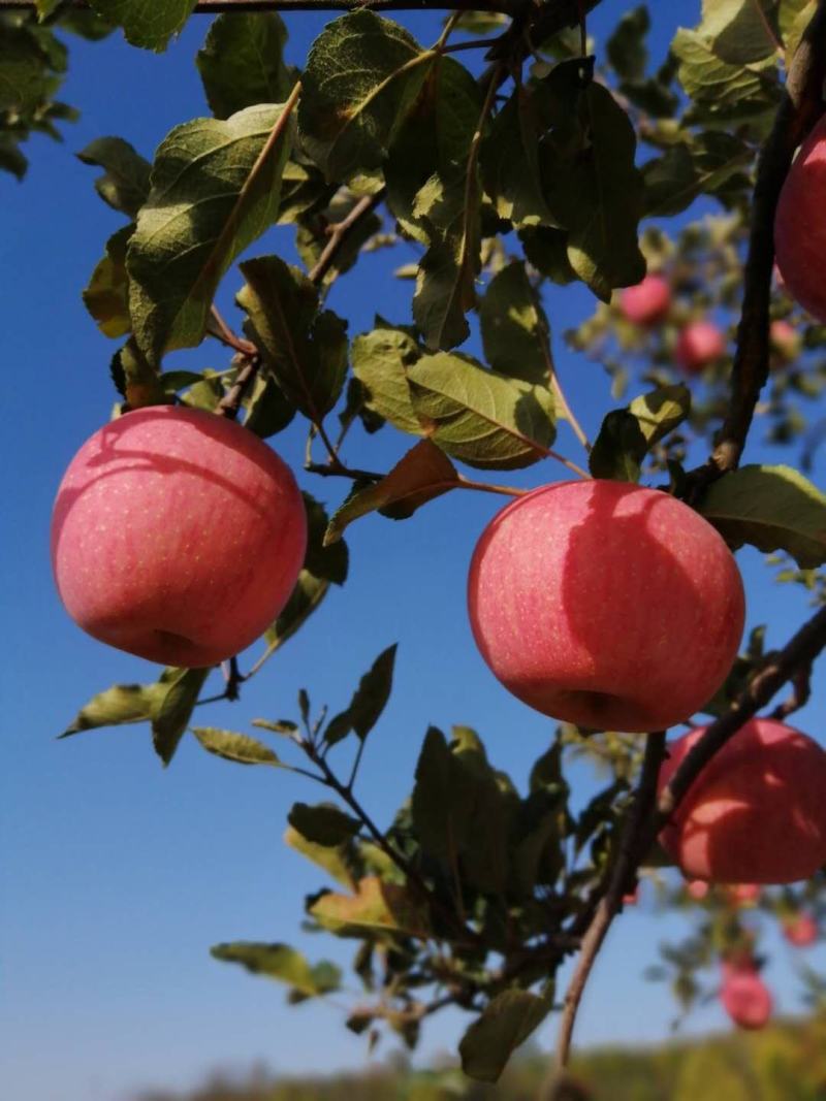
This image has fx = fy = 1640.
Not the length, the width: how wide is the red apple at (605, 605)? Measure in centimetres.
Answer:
8.1 centimetres
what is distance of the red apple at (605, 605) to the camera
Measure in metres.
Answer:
0.469 metres
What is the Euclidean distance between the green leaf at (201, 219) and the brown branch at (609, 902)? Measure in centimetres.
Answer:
28.3 centimetres
